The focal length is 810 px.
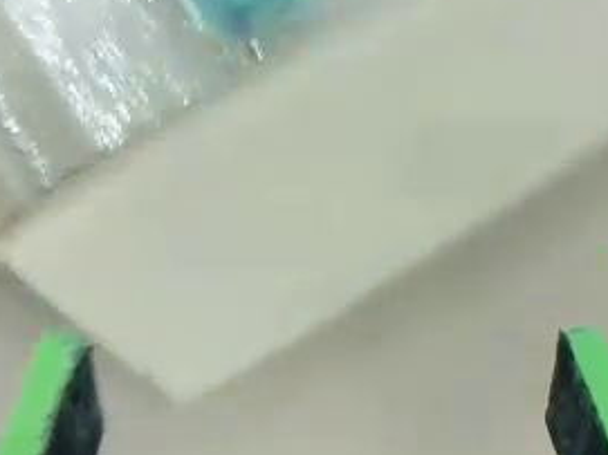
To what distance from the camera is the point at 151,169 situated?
296mm

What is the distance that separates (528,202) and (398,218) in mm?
94

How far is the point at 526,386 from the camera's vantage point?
1.421 feet

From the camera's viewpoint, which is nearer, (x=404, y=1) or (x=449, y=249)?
(x=404, y=1)

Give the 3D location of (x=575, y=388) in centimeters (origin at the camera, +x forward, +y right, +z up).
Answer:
(12.3, 4.3, -2.6)

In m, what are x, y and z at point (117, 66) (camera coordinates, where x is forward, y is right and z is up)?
(0.374, -0.089, 0.075)

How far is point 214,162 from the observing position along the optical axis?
30.2 centimetres

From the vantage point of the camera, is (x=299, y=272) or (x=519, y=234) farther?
(x=519, y=234)

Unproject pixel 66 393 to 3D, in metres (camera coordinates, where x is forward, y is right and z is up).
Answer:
(0.121, -0.037, -0.026)

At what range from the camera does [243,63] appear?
374 millimetres

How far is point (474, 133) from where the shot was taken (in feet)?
1.098

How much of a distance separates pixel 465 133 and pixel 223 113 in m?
0.105

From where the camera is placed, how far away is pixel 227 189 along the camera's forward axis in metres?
0.312

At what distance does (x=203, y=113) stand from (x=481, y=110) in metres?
0.115

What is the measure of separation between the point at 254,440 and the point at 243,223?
15.7 centimetres

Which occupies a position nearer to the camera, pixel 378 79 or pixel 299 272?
pixel 378 79

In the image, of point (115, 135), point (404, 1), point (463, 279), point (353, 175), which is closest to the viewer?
point (404, 1)

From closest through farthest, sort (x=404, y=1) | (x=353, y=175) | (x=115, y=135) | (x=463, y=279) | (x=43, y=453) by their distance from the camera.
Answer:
(x=43, y=453) < (x=404, y=1) < (x=353, y=175) < (x=115, y=135) < (x=463, y=279)

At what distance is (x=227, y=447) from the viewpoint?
430 millimetres

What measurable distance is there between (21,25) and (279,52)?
13.5cm

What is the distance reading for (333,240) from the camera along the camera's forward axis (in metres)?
0.349

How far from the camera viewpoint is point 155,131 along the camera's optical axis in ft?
1.141
